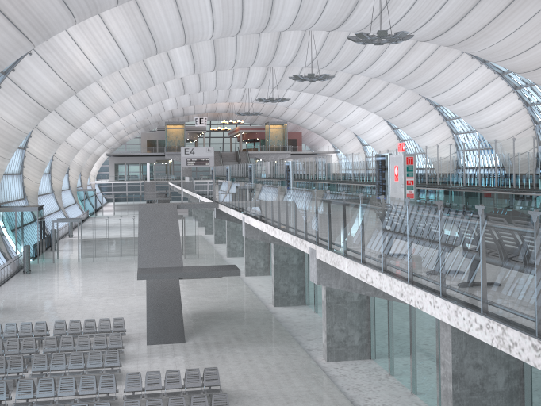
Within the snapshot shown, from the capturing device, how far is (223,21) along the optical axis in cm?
4627

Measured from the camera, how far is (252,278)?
42.9m

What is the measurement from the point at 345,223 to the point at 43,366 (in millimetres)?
14499

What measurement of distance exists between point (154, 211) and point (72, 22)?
29.4ft

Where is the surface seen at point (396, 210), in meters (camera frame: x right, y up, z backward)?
(1.63, -0.10, -9.11)

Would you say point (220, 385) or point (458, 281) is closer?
point (458, 281)

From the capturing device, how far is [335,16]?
4827 cm

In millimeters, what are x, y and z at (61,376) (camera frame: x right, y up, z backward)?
(-6216, -5141, -21305)

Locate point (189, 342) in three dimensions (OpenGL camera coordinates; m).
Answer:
(-3.06, -5.23, -26.86)

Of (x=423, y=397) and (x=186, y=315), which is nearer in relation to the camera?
(x=423, y=397)

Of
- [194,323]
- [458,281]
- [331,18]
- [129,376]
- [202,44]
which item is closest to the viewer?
[458,281]

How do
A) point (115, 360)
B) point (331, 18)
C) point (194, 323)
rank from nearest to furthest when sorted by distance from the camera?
point (115, 360) < point (194, 323) < point (331, 18)

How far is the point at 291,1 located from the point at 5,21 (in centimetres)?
2294

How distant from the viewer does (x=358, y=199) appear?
1070cm

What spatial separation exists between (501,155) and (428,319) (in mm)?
4877

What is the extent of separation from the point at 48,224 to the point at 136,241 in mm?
6293

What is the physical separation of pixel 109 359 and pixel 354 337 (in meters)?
8.15

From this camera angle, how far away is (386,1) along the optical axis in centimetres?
4188

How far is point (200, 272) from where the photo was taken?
2489 cm

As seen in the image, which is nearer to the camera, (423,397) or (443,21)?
(423,397)

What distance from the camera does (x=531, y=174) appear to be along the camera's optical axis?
1739 cm

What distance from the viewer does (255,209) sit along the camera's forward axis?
2090 cm

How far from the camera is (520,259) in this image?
6.10m
